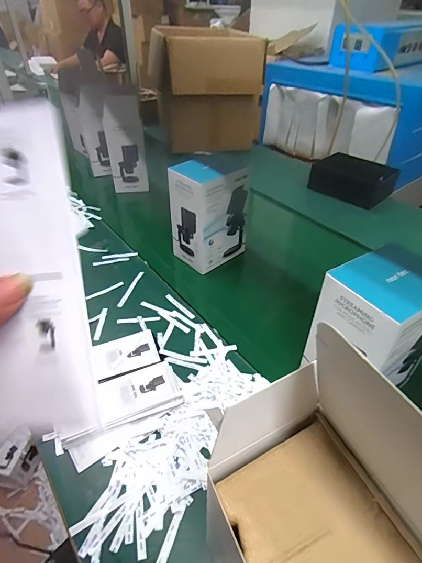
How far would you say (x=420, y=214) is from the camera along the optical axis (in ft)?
3.51

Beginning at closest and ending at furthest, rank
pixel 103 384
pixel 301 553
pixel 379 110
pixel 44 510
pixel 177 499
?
1. pixel 301 553
2. pixel 177 499
3. pixel 103 384
4. pixel 44 510
5. pixel 379 110

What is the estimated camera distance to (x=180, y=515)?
1.432 feet

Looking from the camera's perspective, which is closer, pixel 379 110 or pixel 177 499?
pixel 177 499

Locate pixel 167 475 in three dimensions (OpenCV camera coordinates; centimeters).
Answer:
(-6.1, 27.1, 47.2)

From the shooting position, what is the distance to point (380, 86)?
1.34m

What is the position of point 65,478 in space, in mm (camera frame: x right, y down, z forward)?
(-203, 276, 472)

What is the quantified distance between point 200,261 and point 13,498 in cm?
105.4

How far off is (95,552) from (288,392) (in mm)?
346

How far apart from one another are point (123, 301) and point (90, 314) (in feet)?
0.24

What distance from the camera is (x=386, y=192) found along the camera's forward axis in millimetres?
1143

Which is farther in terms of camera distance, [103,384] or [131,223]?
[131,223]

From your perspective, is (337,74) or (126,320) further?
(337,74)

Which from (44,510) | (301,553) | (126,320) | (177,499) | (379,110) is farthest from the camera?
(379,110)

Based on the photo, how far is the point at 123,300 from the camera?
74.8 centimetres

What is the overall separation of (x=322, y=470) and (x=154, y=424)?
32.2cm

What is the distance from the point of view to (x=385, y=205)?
1132mm

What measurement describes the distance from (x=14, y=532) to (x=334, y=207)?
149.4 centimetres

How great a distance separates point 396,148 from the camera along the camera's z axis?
4.322 ft

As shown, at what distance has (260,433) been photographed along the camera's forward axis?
0.902 feet

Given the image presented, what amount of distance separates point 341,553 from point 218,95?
1.50 m

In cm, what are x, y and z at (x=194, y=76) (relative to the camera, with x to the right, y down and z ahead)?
(-6.4, -78.5, 129.6)

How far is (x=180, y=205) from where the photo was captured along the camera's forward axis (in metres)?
0.77
